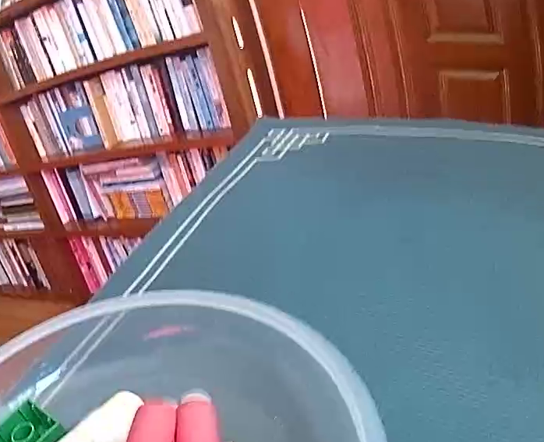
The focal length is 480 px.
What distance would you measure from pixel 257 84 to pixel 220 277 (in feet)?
3.118

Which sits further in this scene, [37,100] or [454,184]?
[37,100]

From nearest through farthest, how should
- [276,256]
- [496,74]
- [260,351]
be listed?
[260,351] < [276,256] < [496,74]

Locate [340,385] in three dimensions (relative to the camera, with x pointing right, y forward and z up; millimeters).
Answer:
(27, 169, -59)

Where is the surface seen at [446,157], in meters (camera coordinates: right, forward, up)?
(0.159, 0.415, 0.063)

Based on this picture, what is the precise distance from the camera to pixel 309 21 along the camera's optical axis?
1.125 m

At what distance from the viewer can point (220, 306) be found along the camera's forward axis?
22.2cm

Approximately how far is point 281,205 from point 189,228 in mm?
76

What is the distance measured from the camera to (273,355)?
201 millimetres

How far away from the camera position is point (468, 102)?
3.508ft

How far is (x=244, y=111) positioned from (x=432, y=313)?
92.5 centimetres

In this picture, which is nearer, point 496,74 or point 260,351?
point 260,351

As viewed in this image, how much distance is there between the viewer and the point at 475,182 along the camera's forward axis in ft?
1.209

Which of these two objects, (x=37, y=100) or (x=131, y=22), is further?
(x=37, y=100)

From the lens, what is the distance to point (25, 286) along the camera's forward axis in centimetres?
181.9

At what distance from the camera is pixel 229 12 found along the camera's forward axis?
1.054m

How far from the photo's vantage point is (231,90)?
1.088 m

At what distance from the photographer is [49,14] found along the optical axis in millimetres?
1189

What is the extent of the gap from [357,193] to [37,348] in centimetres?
26.2

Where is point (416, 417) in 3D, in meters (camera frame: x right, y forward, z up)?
(0.066, 0.189, -0.080)

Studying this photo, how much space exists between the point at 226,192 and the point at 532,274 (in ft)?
0.867

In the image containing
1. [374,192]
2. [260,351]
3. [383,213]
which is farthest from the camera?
[374,192]

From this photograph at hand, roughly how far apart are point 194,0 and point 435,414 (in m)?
1.022
